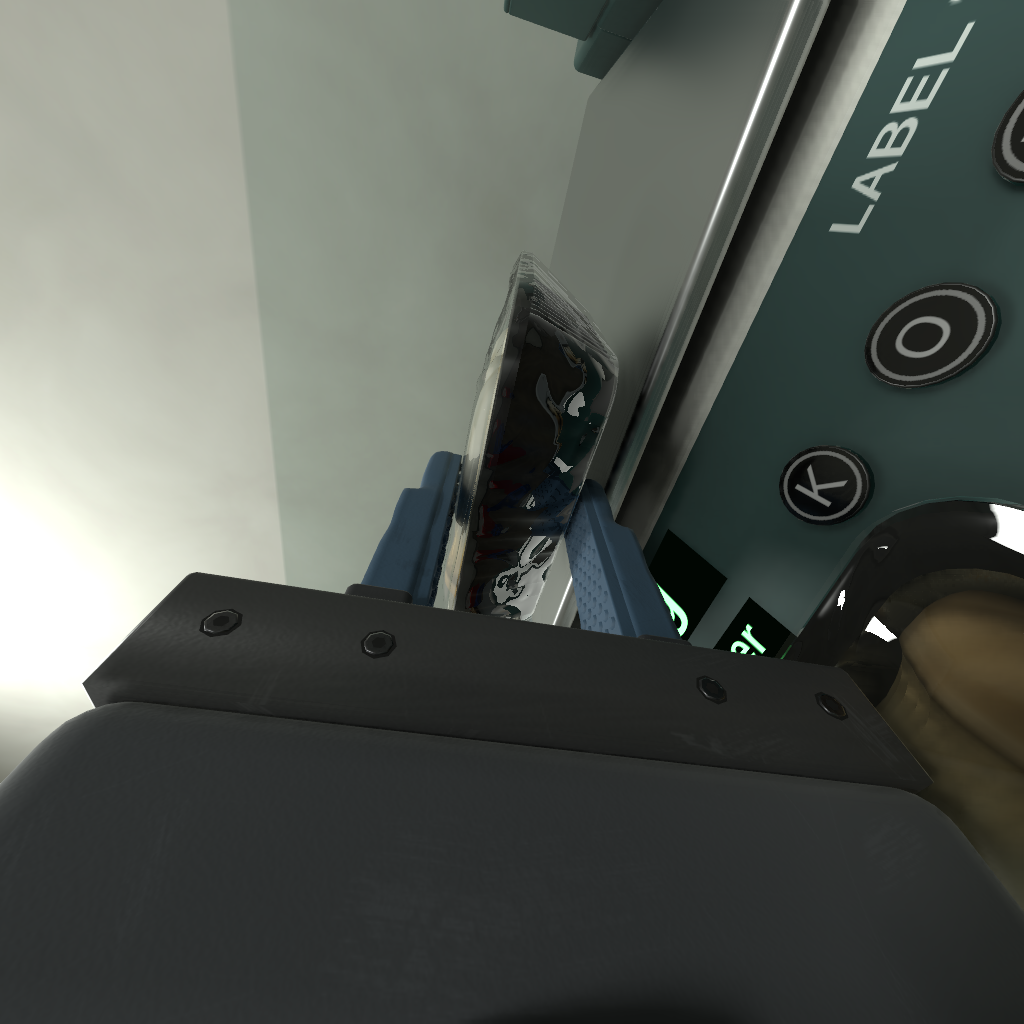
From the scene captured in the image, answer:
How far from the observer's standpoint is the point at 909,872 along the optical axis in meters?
0.047

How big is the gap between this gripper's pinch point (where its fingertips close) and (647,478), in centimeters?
5.8

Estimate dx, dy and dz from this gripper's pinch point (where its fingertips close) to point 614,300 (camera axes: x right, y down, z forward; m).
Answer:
(0.045, -0.086, 0.032)

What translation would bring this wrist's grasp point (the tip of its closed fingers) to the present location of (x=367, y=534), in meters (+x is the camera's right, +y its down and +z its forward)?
(-0.388, 0.069, 0.953)

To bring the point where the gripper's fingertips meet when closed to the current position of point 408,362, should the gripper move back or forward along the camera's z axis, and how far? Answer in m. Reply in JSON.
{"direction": "forward", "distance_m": 0.723}

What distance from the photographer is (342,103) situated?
2.150 ft

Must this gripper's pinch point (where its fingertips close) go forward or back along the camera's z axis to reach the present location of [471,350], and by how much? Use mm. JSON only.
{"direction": "forward", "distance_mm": 719}

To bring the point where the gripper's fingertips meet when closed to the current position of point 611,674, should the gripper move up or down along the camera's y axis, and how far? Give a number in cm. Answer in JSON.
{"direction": "down", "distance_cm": 3.3}

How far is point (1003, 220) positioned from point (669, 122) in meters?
0.121

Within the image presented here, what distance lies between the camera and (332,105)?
0.656 meters

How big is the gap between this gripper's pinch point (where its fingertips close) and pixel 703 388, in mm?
74

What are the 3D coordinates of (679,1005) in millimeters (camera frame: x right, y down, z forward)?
(14, 41, 34)

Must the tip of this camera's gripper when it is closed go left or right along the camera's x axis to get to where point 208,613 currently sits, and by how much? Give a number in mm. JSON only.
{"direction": "left", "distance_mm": 42}

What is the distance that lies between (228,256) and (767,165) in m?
0.937

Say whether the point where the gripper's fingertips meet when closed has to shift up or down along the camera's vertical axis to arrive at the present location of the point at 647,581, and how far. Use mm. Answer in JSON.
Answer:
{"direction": "down", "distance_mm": 26}

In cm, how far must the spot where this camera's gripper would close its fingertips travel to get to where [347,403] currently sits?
87.4

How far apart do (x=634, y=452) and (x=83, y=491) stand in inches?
52.89

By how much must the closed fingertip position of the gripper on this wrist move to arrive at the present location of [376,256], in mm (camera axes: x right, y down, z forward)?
(-254, -468, 617)

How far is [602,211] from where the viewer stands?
0.727 ft

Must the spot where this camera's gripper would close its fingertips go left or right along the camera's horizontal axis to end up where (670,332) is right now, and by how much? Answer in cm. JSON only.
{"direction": "right", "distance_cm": 5.1}
